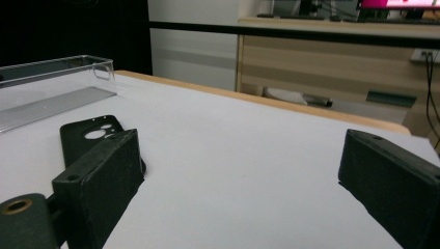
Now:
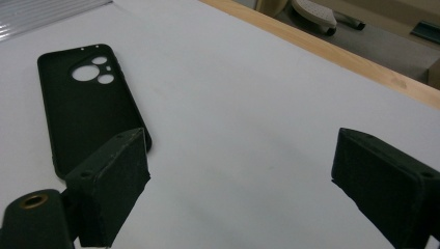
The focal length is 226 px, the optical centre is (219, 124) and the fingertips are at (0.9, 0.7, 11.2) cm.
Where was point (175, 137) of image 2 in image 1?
[167, 164]
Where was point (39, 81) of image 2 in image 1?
[60, 141]
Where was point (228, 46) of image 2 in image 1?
[209, 109]
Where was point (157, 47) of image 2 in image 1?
[150, 115]
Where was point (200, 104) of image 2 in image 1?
[187, 144]
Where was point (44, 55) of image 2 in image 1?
[65, 125]
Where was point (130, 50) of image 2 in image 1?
[129, 118]
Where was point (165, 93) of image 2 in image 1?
[157, 140]
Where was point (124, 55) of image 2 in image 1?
[124, 122]
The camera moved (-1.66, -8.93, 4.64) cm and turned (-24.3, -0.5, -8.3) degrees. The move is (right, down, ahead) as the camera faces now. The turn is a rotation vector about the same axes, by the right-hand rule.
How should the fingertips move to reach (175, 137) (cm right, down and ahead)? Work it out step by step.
Same point in image 1: (167, 164)
Lens distortion: small
Corrected for the turn = (167, 164) rotated by (24.3, 0.5, 8.3) degrees = (170, 59)
Disparity in y = 59 - 137 = -78 px
Pixels from centre = 59 - 124 = -65 px
Depth = (focal length * move down - pixels from centre * move ahead) / disparity = (226 * (-8.93) - (-65) * 4.64) / (-78) = (-2018.18 - (-301.6)) / (-78) = -1716.58 / (-78) = 22.0 cm
Right of the camera = (x - centre x) * depth / focal length = (175 - 219) * 22.0 / 226 = -4.3 cm
Down from the camera = (y - centre y) * depth / focal length = (137 - 124) * 22.0 / 226 = 1.3 cm
Offset = (right, down, depth) - fingertips = (-4.3, 1.3, 22.0) - (0.9, 0.7, 11.2) = (-5.2, 0.6, 10.8) cm
If I closed now, would that point be between the fingertips? no
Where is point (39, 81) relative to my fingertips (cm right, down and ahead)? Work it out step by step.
Same point in image 1: (60, 141)
Lens distortion: small
Corrected for the turn = (60, 141) rotated by (24.3, 0.5, 8.3) degrees = (56, 16)
Disparity in y = 16 - 81 = -65 px
Pixels from centre = 16 - 124 = -108 px
Depth = (focal length * move down - pixels from centre * move ahead) / disparity = (226 * (-8.93) - (-108) * 4.64) / (-65) = (-2018.18 - (-501.12)) / (-65) = -1517.06 / (-65) = 23.3 cm
Right of the camera ≈ -18.7 cm
Down from the camera ≈ -4.5 cm
Offset = (right, down, depth) - fingertips = (-18.7, -4.5, 23.3) - (0.9, 0.7, 11.2) = (-19.6, -5.2, 12.1) cm
If I closed now, would that point be between the fingertips? no
